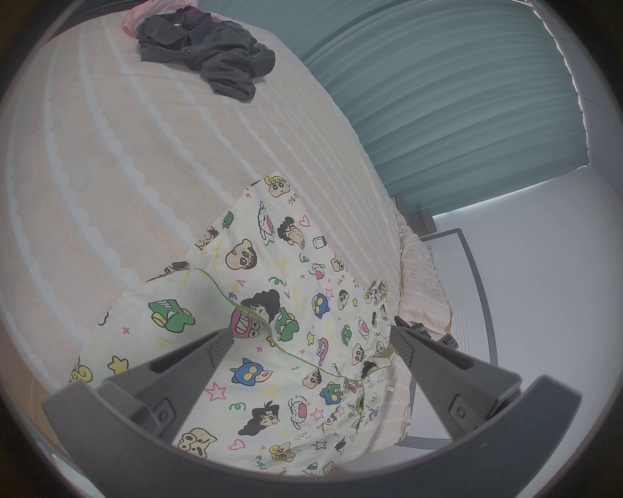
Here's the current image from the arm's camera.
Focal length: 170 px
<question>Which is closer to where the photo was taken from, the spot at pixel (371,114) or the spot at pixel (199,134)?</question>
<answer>It's the spot at pixel (199,134).</answer>
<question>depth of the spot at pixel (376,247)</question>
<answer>Depth: 60.1 cm.</answer>
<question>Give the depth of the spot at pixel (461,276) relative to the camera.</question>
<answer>The spot at pixel (461,276) sits about 87.1 cm away.</answer>
